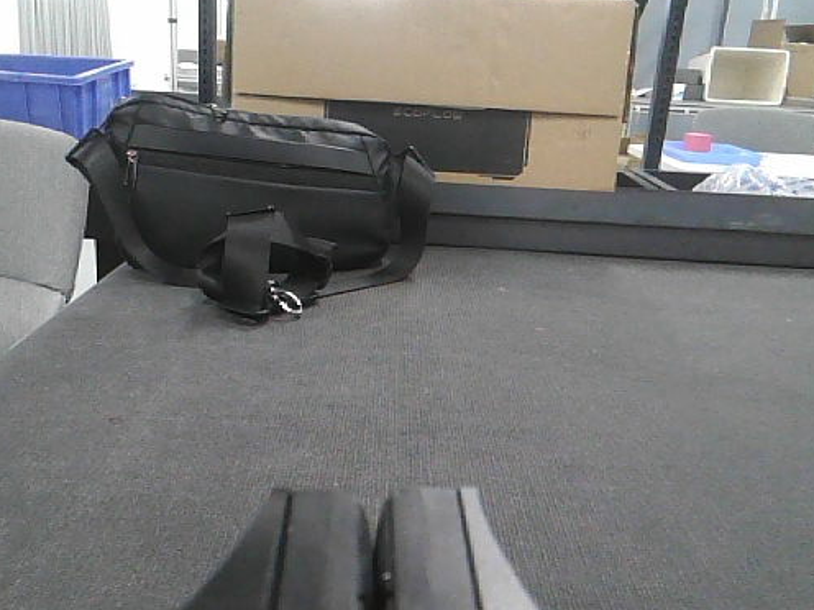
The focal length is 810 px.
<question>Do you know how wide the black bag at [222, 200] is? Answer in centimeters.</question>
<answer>32.0 centimeters</answer>
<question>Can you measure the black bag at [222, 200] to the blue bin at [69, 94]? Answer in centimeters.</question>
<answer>79.7 centimeters</answer>
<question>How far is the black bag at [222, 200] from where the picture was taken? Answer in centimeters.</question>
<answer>77.7 centimeters</answer>
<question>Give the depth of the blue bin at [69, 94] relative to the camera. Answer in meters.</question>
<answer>1.425 meters</answer>
